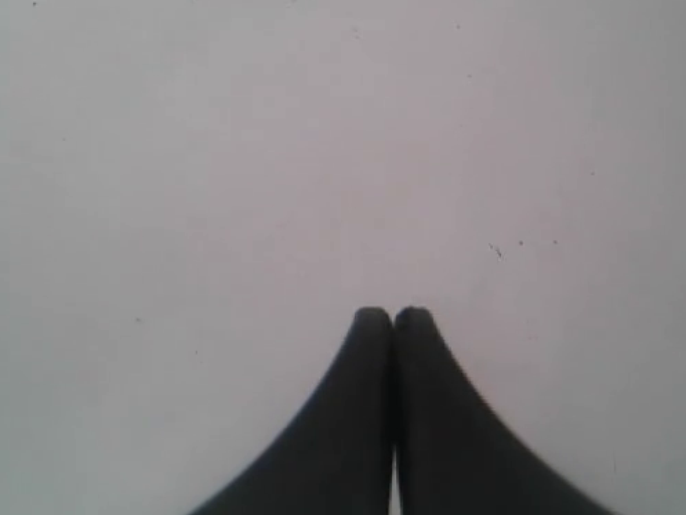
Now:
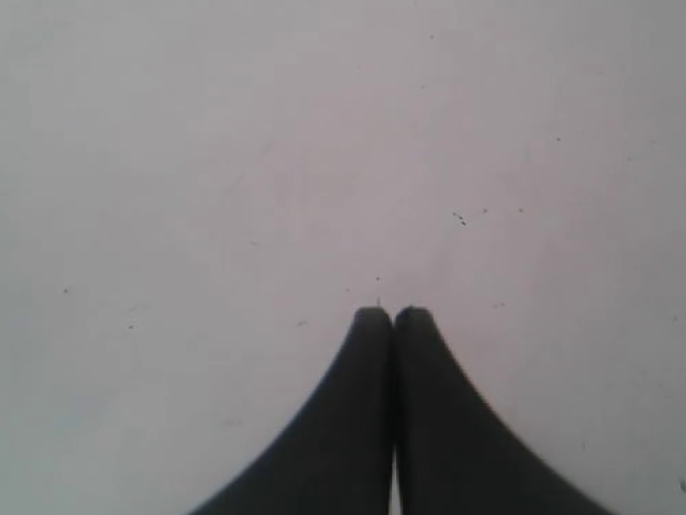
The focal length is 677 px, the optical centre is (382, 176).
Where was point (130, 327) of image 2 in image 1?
[192, 350]
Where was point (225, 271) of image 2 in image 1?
[277, 298]
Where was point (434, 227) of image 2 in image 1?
[469, 257]
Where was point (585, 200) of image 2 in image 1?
[616, 232]
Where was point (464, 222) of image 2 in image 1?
[498, 253]
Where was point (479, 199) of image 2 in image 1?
[513, 231]
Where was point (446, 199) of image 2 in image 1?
[481, 231]
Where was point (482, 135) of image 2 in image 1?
[516, 170]
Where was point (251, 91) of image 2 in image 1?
[299, 131]
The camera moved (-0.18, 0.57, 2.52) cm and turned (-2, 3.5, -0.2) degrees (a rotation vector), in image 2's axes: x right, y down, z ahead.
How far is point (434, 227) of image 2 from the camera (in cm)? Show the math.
Match in image 1: (469, 257)
Lens distortion: small
Corrected for the turn = (469, 257) rotated by (2, -3.5, 0.2) degrees = (427, 233)
Parallax in x = 427 - 434 = -7 px, too small to triangulate
Estimated depth ~ 33.8 cm
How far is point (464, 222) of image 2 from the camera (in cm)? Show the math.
Match in image 1: (498, 253)
Lens distortion: small
Corrected for the turn = (498, 253) rotated by (2, -3.5, 0.2) degrees = (455, 229)
Parallax in x = 455 - 464 = -9 px, too small to triangulate
Estimated depth ~ 34.5 cm
